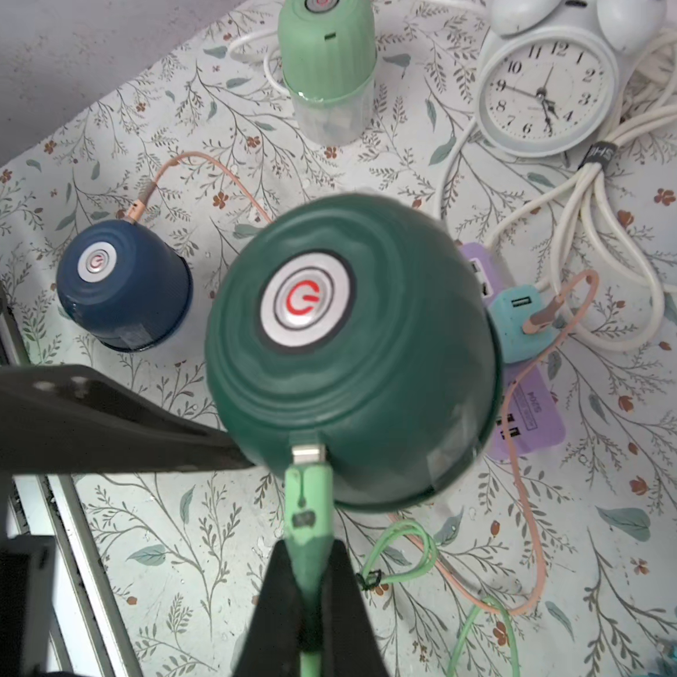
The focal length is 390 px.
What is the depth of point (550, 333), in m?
0.249
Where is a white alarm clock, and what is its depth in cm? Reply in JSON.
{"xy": [556, 66], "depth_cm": 30.0}
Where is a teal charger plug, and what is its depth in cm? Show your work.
Position in the image: (525, 333)
Edge pixels: (516, 287), (536, 355)
Size in pixels = √((536 - 516)² + (355 - 287)²) = 71 px
True size ≈ 4.4 cm
Distance = focal length × true size / size in pixels = 390 × 4.4 / 71 = 24.2 cm
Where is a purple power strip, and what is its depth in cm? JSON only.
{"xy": [537, 430], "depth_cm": 27.5}
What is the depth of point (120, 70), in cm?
54.9
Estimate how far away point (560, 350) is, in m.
0.317
